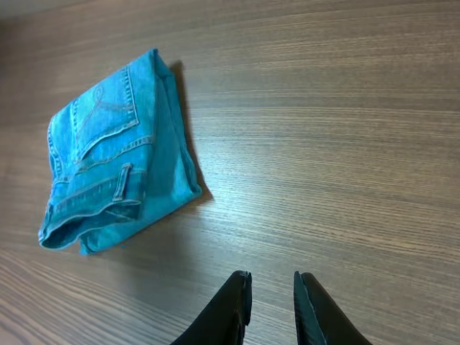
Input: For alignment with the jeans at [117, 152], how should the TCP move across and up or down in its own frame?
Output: 206 mm left; 76 mm down.
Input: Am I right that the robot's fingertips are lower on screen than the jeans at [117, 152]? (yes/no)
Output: Yes.
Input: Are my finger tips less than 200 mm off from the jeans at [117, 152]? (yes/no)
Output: No.
